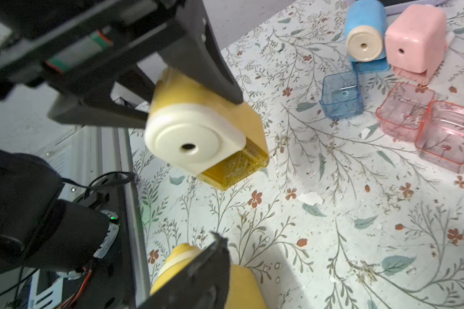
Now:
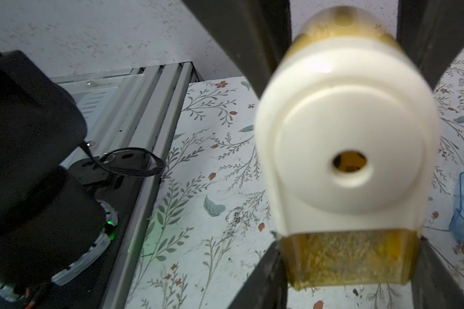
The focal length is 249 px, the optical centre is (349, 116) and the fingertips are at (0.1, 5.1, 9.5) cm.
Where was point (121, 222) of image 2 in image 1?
[121, 215]
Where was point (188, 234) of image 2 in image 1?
[166, 201]
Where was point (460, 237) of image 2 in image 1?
[333, 117]
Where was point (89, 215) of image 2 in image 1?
[95, 219]
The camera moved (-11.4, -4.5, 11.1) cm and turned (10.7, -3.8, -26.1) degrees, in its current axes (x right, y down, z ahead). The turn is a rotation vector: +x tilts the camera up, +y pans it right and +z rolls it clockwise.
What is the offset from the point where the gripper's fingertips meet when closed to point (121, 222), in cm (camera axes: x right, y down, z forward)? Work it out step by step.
Same point in image 1: (121, 215)
Lens distortion: small
Without the rotation = (121, 215) rotated by (-10.7, 3.8, 26.1) degrees = (109, 153)
Shift in y = 153 − 222 = -69 px
Pixels from centre = 153 − 116 = 37 px
Depth = (focal length × move down − pixels from centre × move ahead) ÷ shift = (249 × (-4.5) − 37 × 11.1) ÷ (-69) = (-1120.5 − 410.7) ÷ (-69) = -1531.2 ÷ (-69) = 22.2 cm
Right of the camera ≈ -20.4 cm
Down from the camera ≈ 8.9 cm
Offset = (right, down, depth) − fingertips = (-20.4, 8.9, 22.2) − (0.1, 5.1, 9.5) = (-20.5, 3.8, 12.7) cm
Is that point where the fingertips would close? no
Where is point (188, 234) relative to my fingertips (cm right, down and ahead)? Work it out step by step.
Same point in image 1: (166, 201)
Lens distortion: small
Without the rotation = (166, 201) rotated by (-10.7, 3.8, 26.1) degrees = (153, 160)
Shift in y = 160 − 234 = -74 px
Pixels from centre = 160 − 116 = 44 px
Depth = (focal length × move down − pixels from centre × move ahead) ÷ shift = (249 × (-4.5) − 44 × 11.1) ÷ (-74) = (-1120.5 − 488.4) ÷ (-74) = -1608.9 ÷ (-74) = 21.7 cm
Right of the camera ≈ -14.1 cm
Down from the camera ≈ 9.7 cm
Offset = (right, down, depth) − fingertips = (-14.1, 9.7, 21.7) − (0.1, 5.1, 9.5) = (-14.2, 4.6, 12.2) cm
Is that point where the fingertips would close? no
